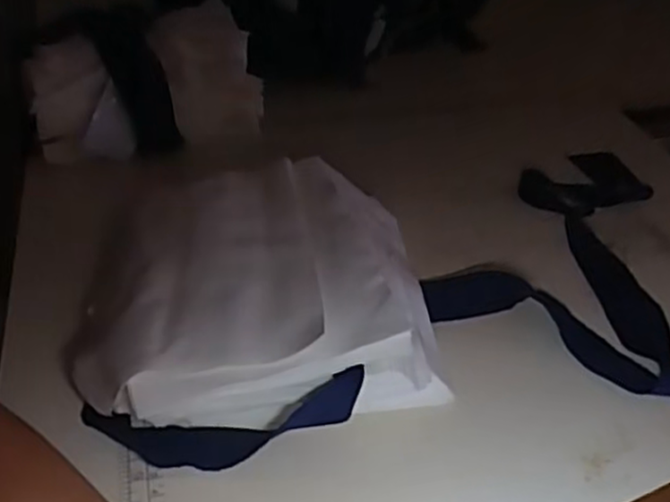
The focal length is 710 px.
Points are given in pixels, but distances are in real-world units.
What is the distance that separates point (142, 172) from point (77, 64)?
97mm

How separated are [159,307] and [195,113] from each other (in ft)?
0.787

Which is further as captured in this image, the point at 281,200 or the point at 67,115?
the point at 67,115

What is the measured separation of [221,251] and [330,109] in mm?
300

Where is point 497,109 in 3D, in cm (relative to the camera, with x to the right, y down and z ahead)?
(16.9, -14.6, 74.2)

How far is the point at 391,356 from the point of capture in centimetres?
36.9

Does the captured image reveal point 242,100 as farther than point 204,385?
Yes

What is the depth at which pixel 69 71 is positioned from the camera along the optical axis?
540mm

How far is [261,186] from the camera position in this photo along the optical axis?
47.1cm

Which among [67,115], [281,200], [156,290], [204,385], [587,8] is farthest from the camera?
[587,8]

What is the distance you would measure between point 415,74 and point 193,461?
55.1 cm

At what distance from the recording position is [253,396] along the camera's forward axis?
36.9cm

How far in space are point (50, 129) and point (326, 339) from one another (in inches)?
12.34

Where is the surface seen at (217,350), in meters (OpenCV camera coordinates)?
(-0.060, 0.051, 0.365)

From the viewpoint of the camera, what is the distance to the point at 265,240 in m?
0.432

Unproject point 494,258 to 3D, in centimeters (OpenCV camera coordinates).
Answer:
(11.4, 0.5, 50.7)

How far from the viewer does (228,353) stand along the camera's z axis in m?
0.364

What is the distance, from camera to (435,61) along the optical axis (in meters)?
0.818

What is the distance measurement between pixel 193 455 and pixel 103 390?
0.187 feet

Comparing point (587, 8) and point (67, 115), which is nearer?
point (67, 115)

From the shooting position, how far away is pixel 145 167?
0.543 metres

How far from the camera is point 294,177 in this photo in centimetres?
47.2

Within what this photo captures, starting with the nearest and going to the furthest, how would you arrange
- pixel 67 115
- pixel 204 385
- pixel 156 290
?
pixel 204 385, pixel 156 290, pixel 67 115
